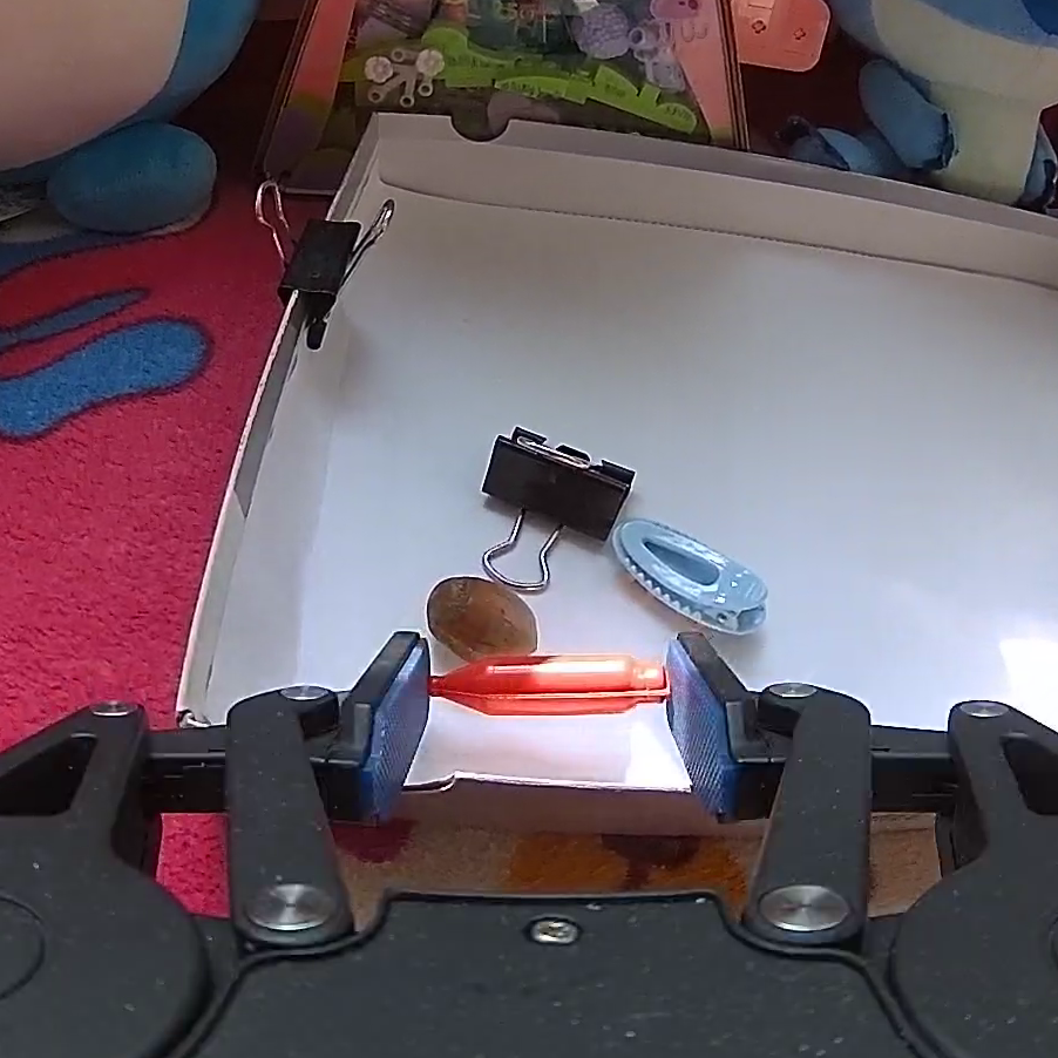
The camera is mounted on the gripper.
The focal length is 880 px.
Question: Point to a white shallow box. Don't guess: give "skip" if it isn't shown.
Answer: column 793, row 196

Question: Find the light blue hair clip and give the pixel. Don't guess: give "skip" if it isn't shown.
Answer: column 687, row 577

Question: Locate a black binder clip with one point. Don't guess: give "skip" if it isn't shown.
Answer: column 555, row 481

Question: Estimate the distance from the camera to the red translucent tube. Roughly is fine. Reply in plain English. Don't guess: give "skip" if it isn't shown.
Answer: From where the picture was taken, the red translucent tube is about 0.15 metres away.

